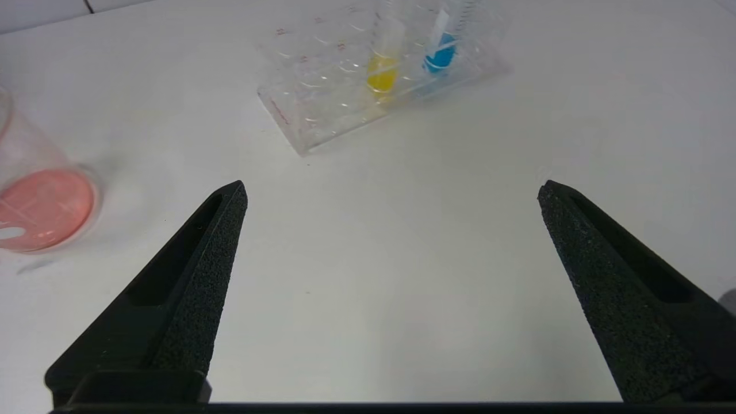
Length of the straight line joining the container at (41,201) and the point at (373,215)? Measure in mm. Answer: 267 millimetres
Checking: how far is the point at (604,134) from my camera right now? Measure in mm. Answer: 422 millimetres
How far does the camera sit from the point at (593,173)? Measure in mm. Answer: 392 millimetres
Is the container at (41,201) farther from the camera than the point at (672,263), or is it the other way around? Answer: the point at (672,263)
